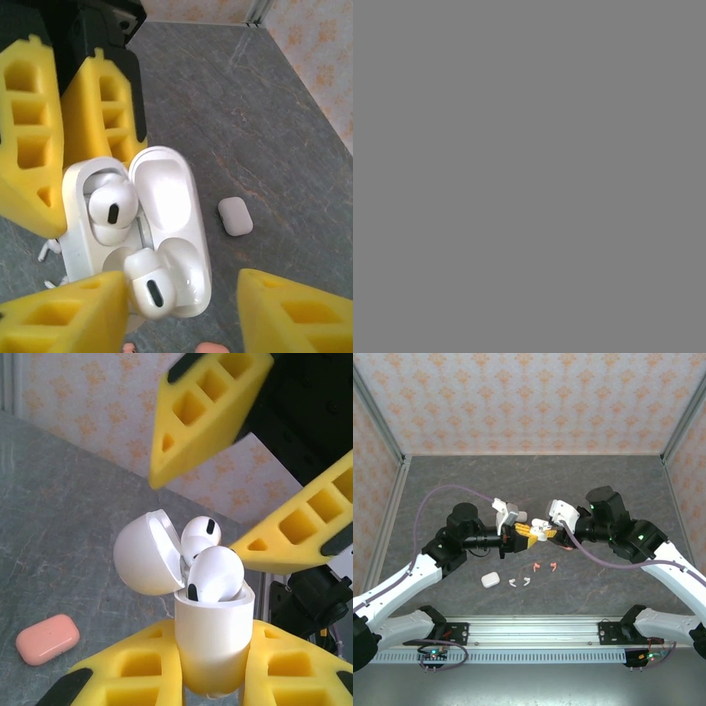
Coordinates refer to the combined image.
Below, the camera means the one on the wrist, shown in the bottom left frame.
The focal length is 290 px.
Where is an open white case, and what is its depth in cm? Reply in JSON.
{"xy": [212, 613], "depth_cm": 6.5}
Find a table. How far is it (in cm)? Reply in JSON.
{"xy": [44, 500], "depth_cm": 50.7}
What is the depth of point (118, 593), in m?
0.42
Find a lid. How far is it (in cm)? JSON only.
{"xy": [148, 554], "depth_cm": 6.4}
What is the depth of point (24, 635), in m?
0.31
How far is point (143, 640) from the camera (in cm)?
7.3
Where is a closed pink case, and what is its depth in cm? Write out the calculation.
Location: (47, 638)
Edge pixels: (39, 622), (55, 656)
Span in pixels = sqrt((55 - 39)**2 + (656 - 622)**2) = 38 px
Physical span ~ 4.3 cm
Distance from the camera = focal length * physical span / span in pixels = 290 * 4.3 / 38 = 32.8 cm
